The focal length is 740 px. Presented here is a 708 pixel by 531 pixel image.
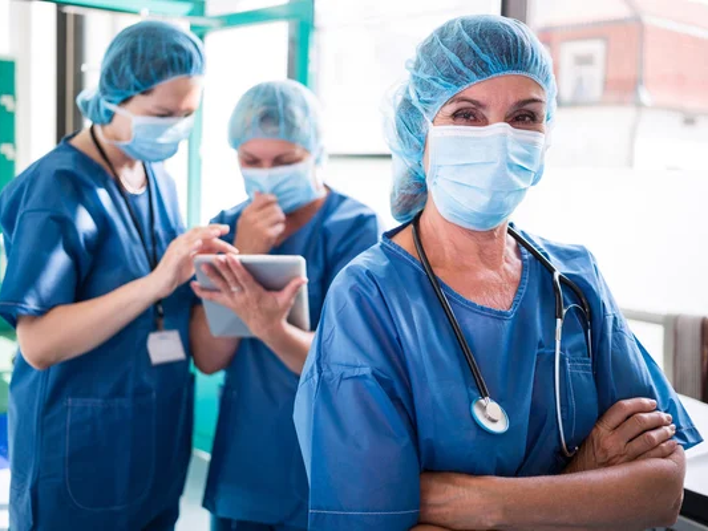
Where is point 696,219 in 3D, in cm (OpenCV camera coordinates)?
(98, -13, 211)

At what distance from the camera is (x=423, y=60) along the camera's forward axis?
3.68ft

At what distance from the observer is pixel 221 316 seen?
1.70 meters

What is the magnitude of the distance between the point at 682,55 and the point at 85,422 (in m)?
1.89

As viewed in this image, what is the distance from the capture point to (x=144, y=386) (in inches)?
64.7

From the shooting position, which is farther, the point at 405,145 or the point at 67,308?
the point at 67,308

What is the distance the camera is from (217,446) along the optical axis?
5.82 ft

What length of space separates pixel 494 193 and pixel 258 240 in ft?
2.63

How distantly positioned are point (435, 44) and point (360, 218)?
695 millimetres

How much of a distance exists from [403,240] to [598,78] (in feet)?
4.79

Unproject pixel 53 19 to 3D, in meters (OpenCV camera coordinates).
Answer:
(-1.95, -1.60, 4.81)

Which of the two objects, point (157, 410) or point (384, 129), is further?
point (157, 410)

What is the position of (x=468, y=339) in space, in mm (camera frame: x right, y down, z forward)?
(162, 104, 1049)

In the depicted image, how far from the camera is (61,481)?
5.10 ft

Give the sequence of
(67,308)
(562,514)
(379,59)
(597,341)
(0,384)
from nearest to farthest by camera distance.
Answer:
(562,514), (597,341), (67,308), (379,59), (0,384)

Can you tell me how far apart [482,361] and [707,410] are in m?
0.89

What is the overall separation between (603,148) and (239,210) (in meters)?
1.16

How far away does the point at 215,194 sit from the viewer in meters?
3.55

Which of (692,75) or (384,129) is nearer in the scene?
(384,129)

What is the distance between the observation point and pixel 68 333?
1.49 m

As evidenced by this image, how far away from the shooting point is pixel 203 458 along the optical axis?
3577 millimetres

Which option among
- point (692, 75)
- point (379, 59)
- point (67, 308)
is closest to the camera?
point (67, 308)

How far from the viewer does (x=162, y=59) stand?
1.66 m
